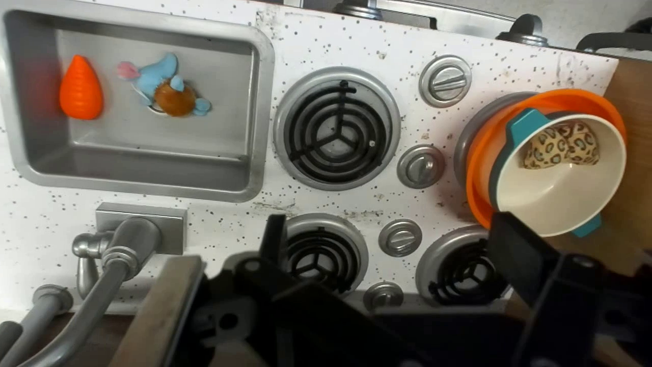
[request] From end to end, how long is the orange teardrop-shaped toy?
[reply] About 7 cm.
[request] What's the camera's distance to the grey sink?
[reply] About 43 cm.
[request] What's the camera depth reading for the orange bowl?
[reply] About 38 cm.
